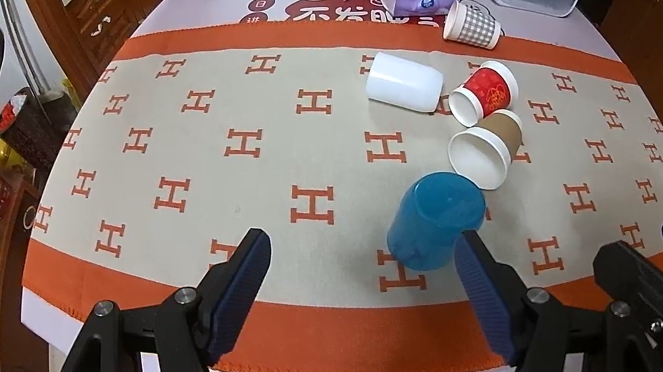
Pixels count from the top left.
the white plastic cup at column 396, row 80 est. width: 6.1 cm
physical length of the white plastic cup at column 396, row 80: 9.5 cm
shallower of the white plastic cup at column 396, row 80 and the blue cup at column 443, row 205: The blue cup
